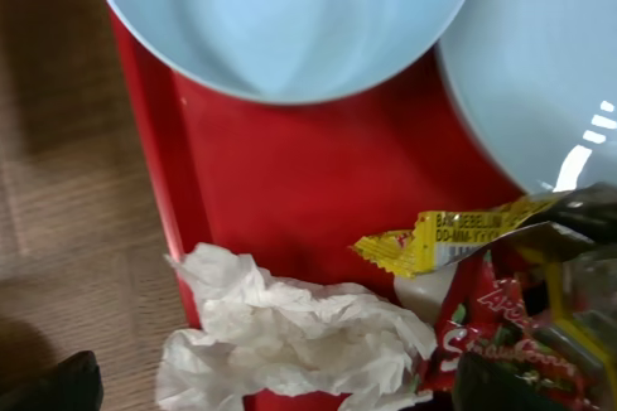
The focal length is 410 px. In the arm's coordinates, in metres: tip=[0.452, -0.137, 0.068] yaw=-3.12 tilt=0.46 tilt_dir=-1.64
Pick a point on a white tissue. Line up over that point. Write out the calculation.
White tissue: pixel (298, 338)
Where the gripper would land: (272, 331)
Gap right in the image ~ 0.009 m
Gap up in the image ~ -0.002 m
Image right, in the arm's axes = (cos(yaw), sin(yaw)) = (cos(-3.12), sin(-3.12)) = (-1.000, -0.022)
Image up, in the arm's axes = (-sin(yaw), cos(yaw)) = (0.022, -1.000)
Move = gap right * image right + gap up * image up = 0.009 * (-1.000, -0.022) + (-0.002) * (0.022, -1.000) = (-0.009, 0.002) m
New position = tip + move = (0.452, -0.137) + (-0.009, 0.002) = (0.443, -0.135) m
Length of the move = sqrt((-0.009)**2 + 0.002**2) = 0.009 m
Lined up to begin with (within 0.02 m)? 0.009 < 0.02, so yes
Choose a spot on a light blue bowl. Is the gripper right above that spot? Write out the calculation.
Light blue bowl: pixel (275, 51)
Where the gripper would land: (272, 331)
Gap right in the image ~ 0.000 m
Gap up in the image ~ 0.105 m
Image right, in the arm's axes = (cos(yaw), sin(yaw)) = (cos(-3.12), sin(-3.12)) = (-1.000, -0.022)
Image up, in the arm's axes = (-sin(yaw), cos(yaw)) = (0.022, -1.000)
Move = gap right * image right + gap up * image up = 0.000 * (-1.000, -0.022) + 0.105 * (0.022, -1.000) = (0.002, -0.105) m
New position = tip + move = (0.452, -0.137) + (0.002, -0.105) = (0.454, -0.242) m
Length of the move = sqrt(0.002**2 + (-0.105)**2) = 0.105 m
Lined up (within 0.02 m)? 0.105 >= 0.02, so no
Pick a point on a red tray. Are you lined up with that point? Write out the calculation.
Red tray: pixel (284, 180)
Where the gripper would land: (272, 331)
Gap right in the image ~ 0.005 m
Gap up in the image ~ 0.054 m
Image right, in the arm's axes = (cos(yaw), sin(yaw)) = (cos(-3.12), sin(-3.12)) = (-1.000, -0.022)
Image up, in the arm's axes = (-sin(yaw), cos(yaw)) = (0.022, -1.000)
Move = gap right * image right + gap up * image up = 0.005 * (-1.000, -0.022) + 0.054 * (0.022, -1.000) = (-0.004, -0.054) m
New position = tip + move = (0.452, -0.137) + (-0.004, -0.054) = (0.448, -0.191) m
Length of the move = sqrt((-0.004)**2 + (-0.054)**2) = 0.054 m
Lined up (within 0.02 m)? 0.054 >= 0.02, so no
